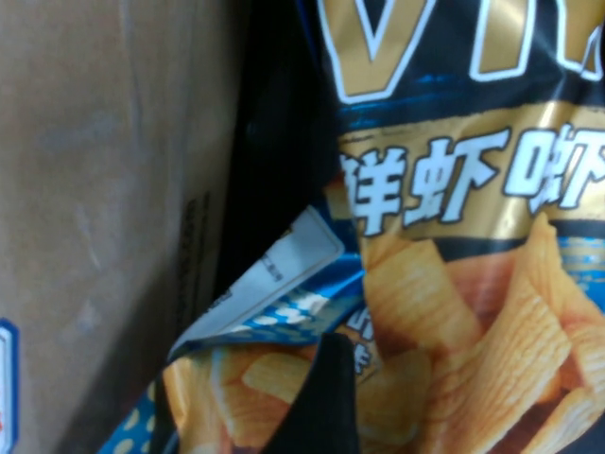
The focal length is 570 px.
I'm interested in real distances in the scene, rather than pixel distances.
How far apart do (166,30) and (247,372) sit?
0.240ft

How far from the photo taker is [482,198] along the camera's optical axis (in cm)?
10.0

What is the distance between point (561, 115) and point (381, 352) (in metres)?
0.055

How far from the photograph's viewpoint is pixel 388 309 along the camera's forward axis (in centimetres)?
10.9

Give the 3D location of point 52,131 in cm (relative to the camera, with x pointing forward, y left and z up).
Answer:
(9.1, 3.9, 1.6)

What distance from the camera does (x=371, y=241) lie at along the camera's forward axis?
0.107 meters

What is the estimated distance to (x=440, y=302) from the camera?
10.5 centimetres

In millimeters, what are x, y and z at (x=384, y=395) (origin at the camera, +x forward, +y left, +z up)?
(115, -17, -32)

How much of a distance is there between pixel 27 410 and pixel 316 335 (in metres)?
0.060

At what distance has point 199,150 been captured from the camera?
139 millimetres

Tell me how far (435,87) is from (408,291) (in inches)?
1.46

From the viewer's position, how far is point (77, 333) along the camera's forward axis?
117mm

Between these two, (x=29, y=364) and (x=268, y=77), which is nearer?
(x=29, y=364)

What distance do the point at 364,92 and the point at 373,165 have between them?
13 millimetres

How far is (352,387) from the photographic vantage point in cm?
8.9

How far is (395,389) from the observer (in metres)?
0.113

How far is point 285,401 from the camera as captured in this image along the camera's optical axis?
12.4cm

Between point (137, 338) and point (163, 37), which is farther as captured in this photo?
point (137, 338)

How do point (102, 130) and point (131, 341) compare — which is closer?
point (102, 130)

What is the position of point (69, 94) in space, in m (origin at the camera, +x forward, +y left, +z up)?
(0.091, 0.036, 0.022)

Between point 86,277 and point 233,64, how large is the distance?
2.49 inches
